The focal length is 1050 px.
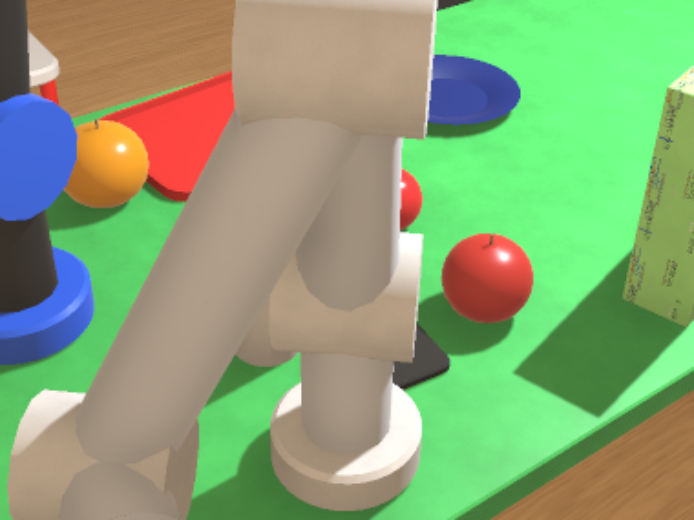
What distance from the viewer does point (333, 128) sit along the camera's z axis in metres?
0.485

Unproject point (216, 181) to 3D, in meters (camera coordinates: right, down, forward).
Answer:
(-0.063, -0.038, 0.511)

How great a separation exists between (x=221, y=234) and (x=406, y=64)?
0.128 metres

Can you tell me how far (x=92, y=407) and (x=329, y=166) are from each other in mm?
200

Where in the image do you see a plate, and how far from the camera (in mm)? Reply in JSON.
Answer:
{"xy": [470, 92], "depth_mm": 1177}

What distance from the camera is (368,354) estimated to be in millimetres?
647

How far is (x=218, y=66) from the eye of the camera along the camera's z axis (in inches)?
110.80

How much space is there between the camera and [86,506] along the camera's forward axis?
0.567 meters

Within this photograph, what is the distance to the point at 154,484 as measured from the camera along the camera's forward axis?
58.3cm

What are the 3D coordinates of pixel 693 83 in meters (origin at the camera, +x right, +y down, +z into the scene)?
(0.261, -0.133, 0.776)

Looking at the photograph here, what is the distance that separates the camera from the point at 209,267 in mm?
523

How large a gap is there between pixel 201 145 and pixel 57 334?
31.9 centimetres

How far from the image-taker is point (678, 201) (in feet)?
2.668

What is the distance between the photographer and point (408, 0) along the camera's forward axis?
456mm
